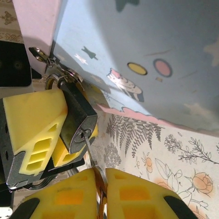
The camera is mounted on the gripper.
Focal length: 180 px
<question>How far am I from the dark padlock at (75, 119), measured at the fingertips? (in centimetres)</question>
<answer>About 3.3cm.</answer>
<question>How far am I from the key at (98, 179), measured at the fingertips? (in centimetres)</question>
<answer>About 1.3cm.</answer>
<question>How far am I from the keyhole at (82, 134), measured at the fingertips? (in centimetres)</question>
<answer>About 2.5cm.</answer>
